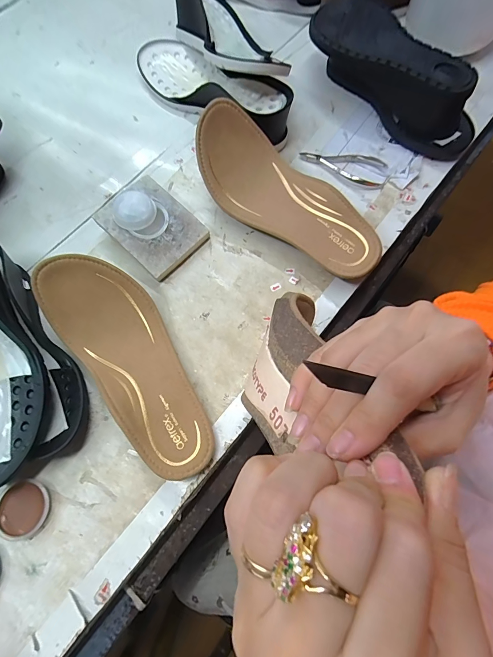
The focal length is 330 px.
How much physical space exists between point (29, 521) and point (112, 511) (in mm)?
68

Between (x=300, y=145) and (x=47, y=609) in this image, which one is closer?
(x=47, y=609)

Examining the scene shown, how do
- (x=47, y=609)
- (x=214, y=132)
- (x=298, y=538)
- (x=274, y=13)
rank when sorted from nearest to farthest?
1. (x=298, y=538)
2. (x=47, y=609)
3. (x=214, y=132)
4. (x=274, y=13)

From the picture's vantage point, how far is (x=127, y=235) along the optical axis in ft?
1.136

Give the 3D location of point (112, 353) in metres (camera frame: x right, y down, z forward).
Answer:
(-0.129, 0.024, 0.316)

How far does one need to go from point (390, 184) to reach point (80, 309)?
1.200 feet

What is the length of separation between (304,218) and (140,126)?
0.271 m

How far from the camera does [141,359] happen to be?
0.312 meters

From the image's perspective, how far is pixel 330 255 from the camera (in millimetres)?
324

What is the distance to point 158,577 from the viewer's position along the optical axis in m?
0.291

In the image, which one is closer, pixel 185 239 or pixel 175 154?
pixel 185 239

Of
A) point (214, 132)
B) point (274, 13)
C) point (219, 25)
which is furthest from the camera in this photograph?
point (274, 13)

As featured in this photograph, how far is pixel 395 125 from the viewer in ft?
1.308

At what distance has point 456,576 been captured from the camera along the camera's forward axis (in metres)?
0.105

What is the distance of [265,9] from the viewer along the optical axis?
19.64 inches

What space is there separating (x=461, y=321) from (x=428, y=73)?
13.58 inches

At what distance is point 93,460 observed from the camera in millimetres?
294

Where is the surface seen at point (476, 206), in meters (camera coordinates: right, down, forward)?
(0.953, -0.504, 1.359)

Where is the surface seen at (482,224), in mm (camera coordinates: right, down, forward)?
(982, -434, 1366)

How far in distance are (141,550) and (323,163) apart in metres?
0.439

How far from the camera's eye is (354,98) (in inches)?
17.23

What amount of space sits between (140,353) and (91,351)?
47mm

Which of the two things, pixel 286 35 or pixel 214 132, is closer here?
pixel 214 132
